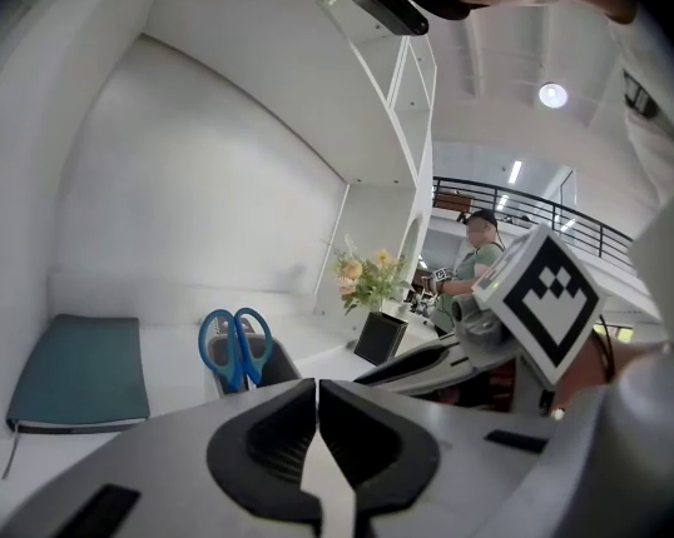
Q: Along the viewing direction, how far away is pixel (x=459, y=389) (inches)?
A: 3.7 in
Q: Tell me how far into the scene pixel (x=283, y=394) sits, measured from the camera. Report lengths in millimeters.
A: 74 mm
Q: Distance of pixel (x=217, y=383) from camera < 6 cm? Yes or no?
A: No
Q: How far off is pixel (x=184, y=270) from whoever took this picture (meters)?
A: 0.307 m
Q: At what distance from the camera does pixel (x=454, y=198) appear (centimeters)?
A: 408.2 cm
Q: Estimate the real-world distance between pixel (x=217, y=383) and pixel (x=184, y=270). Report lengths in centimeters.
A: 28.9 cm
